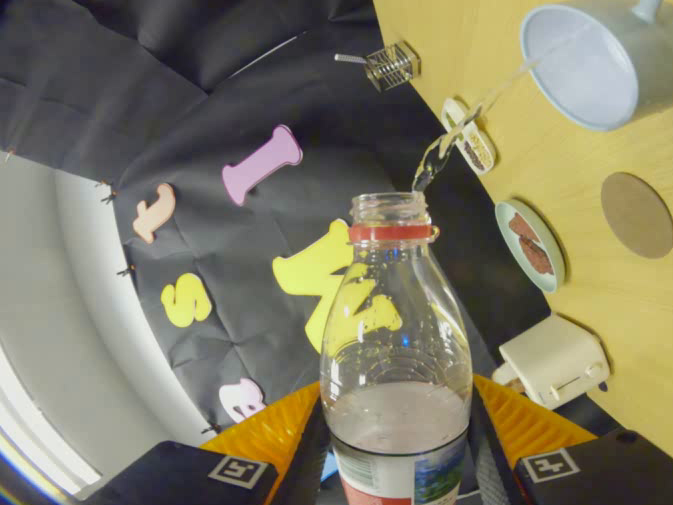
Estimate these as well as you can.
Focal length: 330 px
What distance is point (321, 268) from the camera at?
0.895 m
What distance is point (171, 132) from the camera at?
1.131 m
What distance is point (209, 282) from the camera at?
1.076 m
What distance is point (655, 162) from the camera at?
0.139 m
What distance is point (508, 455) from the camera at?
0.067 m
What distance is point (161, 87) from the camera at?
0.892 m
